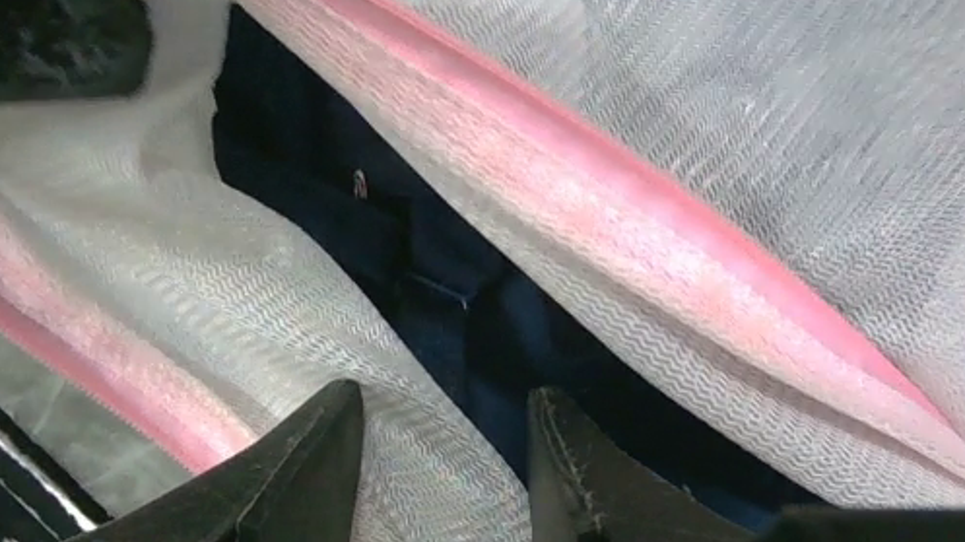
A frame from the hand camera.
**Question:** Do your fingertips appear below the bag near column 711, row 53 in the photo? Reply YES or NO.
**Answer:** YES

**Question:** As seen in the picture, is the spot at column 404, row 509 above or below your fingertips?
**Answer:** below

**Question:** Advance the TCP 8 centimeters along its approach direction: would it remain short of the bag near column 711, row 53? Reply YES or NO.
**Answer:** NO

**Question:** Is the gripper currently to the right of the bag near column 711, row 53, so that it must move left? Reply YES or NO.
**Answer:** NO

